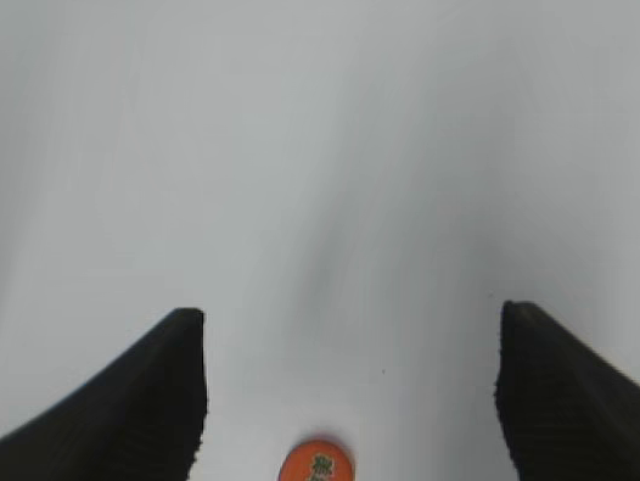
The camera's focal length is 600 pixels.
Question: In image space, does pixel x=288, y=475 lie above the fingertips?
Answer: No.

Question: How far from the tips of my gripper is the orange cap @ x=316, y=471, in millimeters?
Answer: Something like 129 mm.

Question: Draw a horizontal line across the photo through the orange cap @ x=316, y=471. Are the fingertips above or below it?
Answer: The fingertips appear above the orange cap @ x=316, y=471 in the photo.

